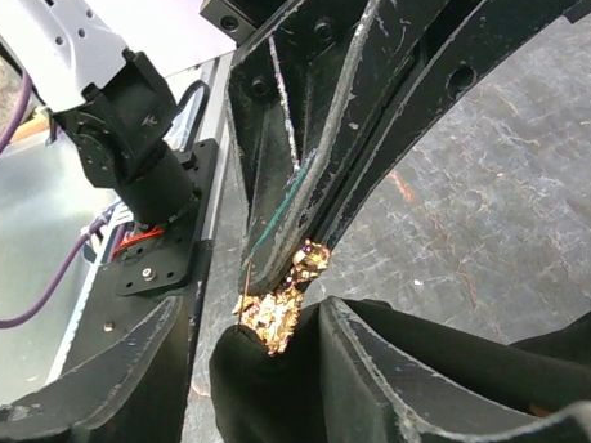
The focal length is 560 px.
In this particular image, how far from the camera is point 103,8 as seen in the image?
70.5 centimetres

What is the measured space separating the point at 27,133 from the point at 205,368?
604mm

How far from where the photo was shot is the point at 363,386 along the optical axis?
85 millimetres

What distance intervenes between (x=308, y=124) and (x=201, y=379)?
0.846ft

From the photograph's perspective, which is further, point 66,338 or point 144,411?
point 66,338

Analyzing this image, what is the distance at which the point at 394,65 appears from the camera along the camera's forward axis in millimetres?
147

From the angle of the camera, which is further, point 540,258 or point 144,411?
point 540,258

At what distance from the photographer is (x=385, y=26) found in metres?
0.14

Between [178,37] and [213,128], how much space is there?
0.19 meters

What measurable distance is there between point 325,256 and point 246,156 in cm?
4.9

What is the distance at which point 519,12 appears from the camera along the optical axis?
0.15 m

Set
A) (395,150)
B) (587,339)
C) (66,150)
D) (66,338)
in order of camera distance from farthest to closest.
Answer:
(66,150)
(66,338)
(587,339)
(395,150)

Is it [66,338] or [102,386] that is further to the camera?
[66,338]

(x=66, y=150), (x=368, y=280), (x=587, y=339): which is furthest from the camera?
(x=66, y=150)

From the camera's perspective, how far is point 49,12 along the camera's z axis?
0.37m

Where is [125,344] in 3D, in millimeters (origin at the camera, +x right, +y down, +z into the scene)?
(-33, 24, 104)

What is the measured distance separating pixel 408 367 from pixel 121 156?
1.234 ft

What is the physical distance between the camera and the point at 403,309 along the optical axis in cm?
35.4

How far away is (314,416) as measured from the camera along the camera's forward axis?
0.14 metres

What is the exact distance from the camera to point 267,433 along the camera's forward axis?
5.64 inches

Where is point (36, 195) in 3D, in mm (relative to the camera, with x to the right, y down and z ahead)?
(-321, -33, 669)

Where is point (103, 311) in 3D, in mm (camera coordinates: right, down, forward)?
(-161, 75, 453)

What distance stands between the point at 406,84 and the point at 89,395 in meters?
0.11
